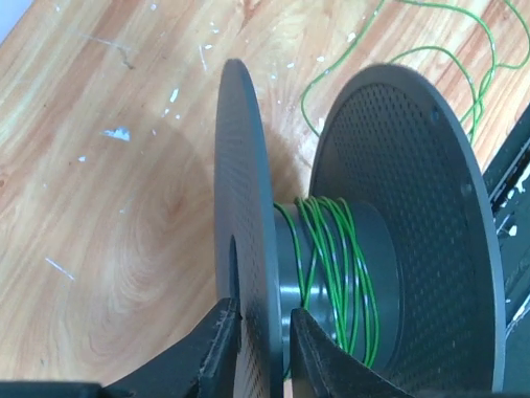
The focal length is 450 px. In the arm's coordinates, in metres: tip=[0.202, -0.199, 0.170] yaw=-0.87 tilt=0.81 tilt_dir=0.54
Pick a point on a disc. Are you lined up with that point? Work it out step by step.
Disc: pixel (246, 267)
Going straight down, the gripper lands at: (263, 312)
Offset right in the picture ≈ -0.006 m
Offset up in the picture ≈ 0.016 m
Picture right, in the arm's axes = (cos(yaw), sin(yaw)) = (cos(-0.87), sin(-0.87)) = (0.645, -0.764)
Picture up, in the arm's axes = (-sin(yaw), cos(yaw)) = (0.764, 0.645)
Move = offset right * picture right + offset up * picture up = -0.006 * (0.645, -0.764) + 0.016 * (0.764, 0.645) = (0.008, 0.015) m
Target = tip + move = (0.202, -0.199) + (0.008, 0.015) = (0.210, -0.184) m
Distance to move = sqrt(0.008^2 + 0.015^2) = 0.017 m
Lined up (within 0.02 m)? 0.017 < 0.02, so yes
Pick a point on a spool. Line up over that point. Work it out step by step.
Spool: pixel (394, 164)
Going straight down, the gripper lands at: (263, 312)
Offset right in the picture ≈ 0.052 m
Offset up in the picture ≈ 0.051 m
Picture right, in the arm's axes = (cos(yaw), sin(yaw)) = (cos(-0.87), sin(-0.87)) = (0.645, -0.764)
Picture up, in the arm's axes = (-sin(yaw), cos(yaw)) = (0.764, 0.645)
Move = offset right * picture right + offset up * picture up = 0.052 * (0.645, -0.764) + 0.051 * (0.764, 0.645) = (0.073, -0.007) m
Target = tip + move = (0.202, -0.199) + (0.073, -0.007) = (0.275, -0.206) m
Distance to move = sqrt(0.073^2 + (-0.007)^2) = 0.073 m
Already lined up (within 0.02 m)? 0.073 >= 0.02, so no
